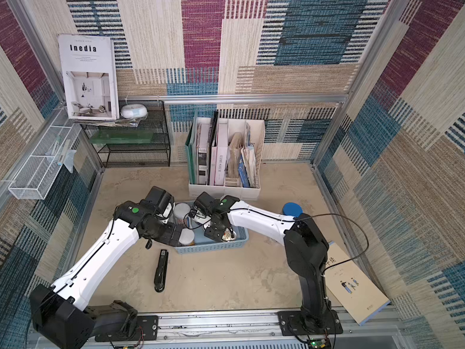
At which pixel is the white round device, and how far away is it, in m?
(132, 111), 0.876 m
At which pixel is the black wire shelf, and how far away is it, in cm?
(139, 136), 104.8 cm
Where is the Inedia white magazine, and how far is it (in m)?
(88, 62), 0.774 m
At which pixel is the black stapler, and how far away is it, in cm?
(160, 276), 81.9 cm
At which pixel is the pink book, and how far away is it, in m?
(219, 160), 0.977 m
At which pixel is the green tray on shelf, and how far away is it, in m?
(131, 136), 1.041 m
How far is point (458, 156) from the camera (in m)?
0.57
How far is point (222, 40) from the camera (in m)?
0.80
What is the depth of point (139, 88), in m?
0.93
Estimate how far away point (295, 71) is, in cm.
89.6
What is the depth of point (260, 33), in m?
0.78
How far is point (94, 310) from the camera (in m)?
0.52
